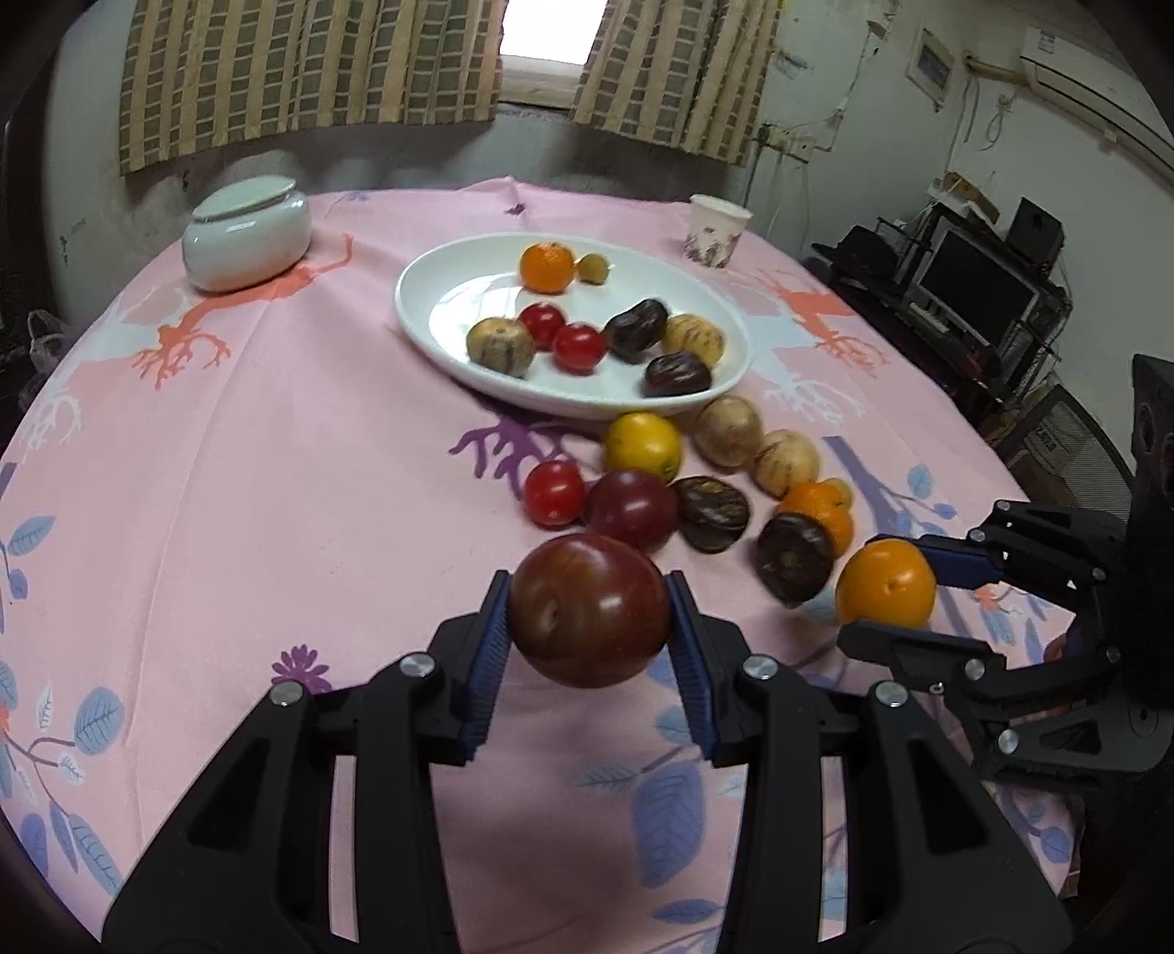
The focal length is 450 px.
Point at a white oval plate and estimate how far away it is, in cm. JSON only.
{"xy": [456, 294], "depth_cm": 31.6}
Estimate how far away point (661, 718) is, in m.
0.152
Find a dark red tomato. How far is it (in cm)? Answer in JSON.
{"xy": [588, 617], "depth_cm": 9.2}
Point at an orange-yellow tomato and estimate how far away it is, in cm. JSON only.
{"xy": [886, 593], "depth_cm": 11.6}
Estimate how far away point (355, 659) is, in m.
0.141
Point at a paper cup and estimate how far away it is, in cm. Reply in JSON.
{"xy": [717, 230], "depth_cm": 43.6}
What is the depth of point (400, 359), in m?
0.247
